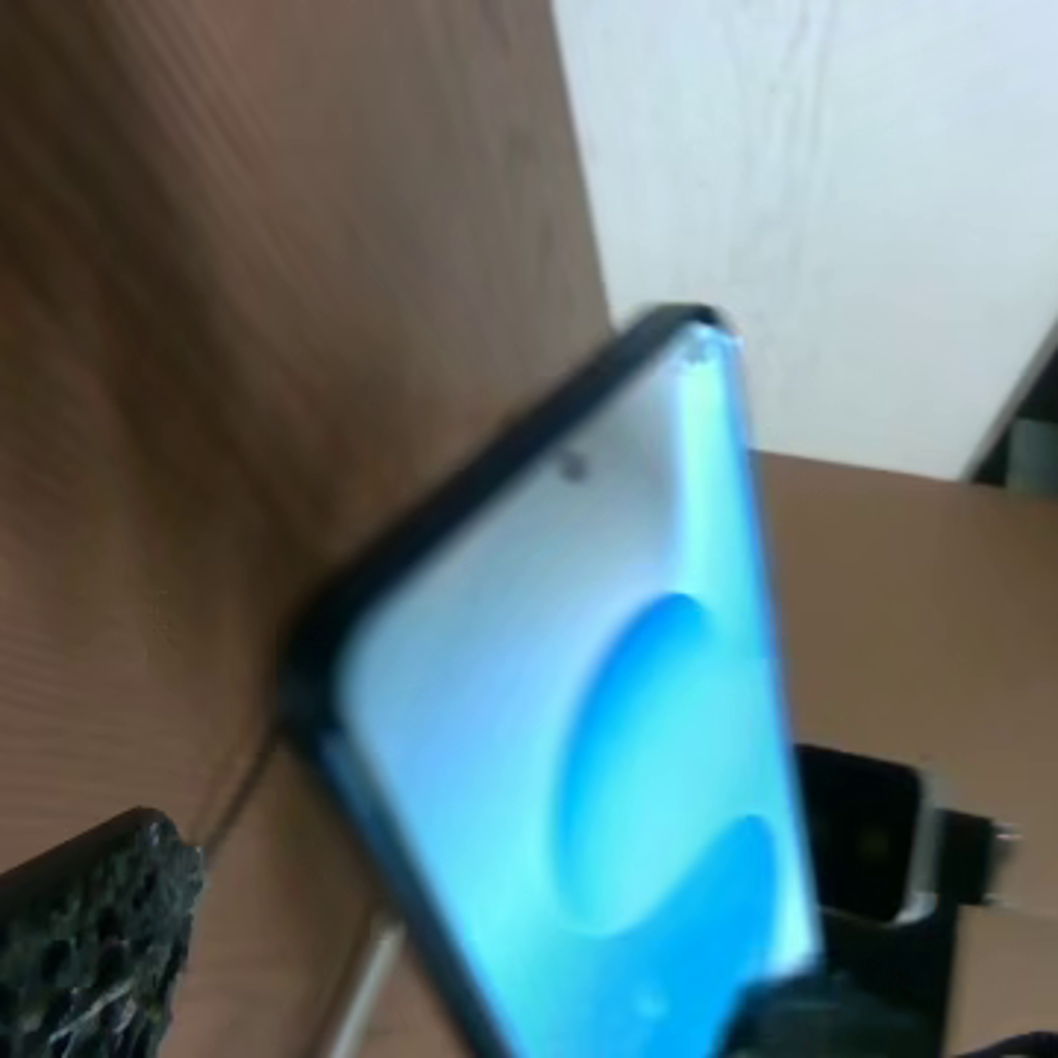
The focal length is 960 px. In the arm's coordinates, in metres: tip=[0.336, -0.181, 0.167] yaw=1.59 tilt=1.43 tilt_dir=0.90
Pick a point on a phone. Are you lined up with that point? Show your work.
Phone: pixel (539, 721)
Where the gripper would land if it went straight down: (487, 834)
Gap right in the picture ≈ 0.012 m
Gap up in the picture ≈ -0.001 m
Picture right, in the arm's axes = (cos(yaw), sin(yaw)) = (cos(1.59), sin(1.59)) = (-0.019, 1.000)
Picture up, in the arm's axes = (-sin(yaw), cos(yaw)) = (-1.000, -0.019)
Move = gap right * picture right + gap up * picture up = 0.012 * (-0.019, 1.000) + (-0.001) * (-1.000, -0.019) = (0.001, 0.012) m
Goal = tip + move = (0.336, -0.181) + (0.001, 0.012) = (0.337, -0.169) m
Length of the move = sqrt(0.001^2 + 0.012^2) = 0.012 m
Lined up (within 0.02 m)? 0.012 < 0.02, so yes
